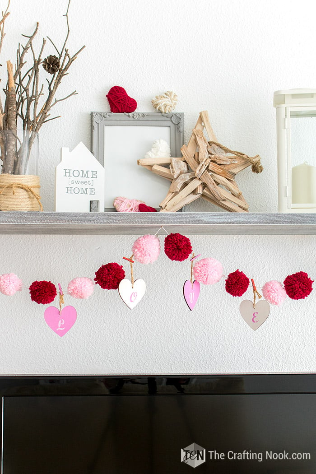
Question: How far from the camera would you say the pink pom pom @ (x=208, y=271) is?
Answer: It's 149 cm away.

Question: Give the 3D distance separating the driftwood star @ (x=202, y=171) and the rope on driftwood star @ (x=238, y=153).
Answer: Somewhere around 10 cm.

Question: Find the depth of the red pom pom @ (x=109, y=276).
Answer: I'd say 148 cm.

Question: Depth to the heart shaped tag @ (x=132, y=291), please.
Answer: Looks like 149 cm.

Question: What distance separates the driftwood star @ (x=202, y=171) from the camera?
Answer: Approximately 160 cm.

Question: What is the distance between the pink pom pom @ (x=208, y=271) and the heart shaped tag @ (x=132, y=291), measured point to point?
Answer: Around 17 cm.

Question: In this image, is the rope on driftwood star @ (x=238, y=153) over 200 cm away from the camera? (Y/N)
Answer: N

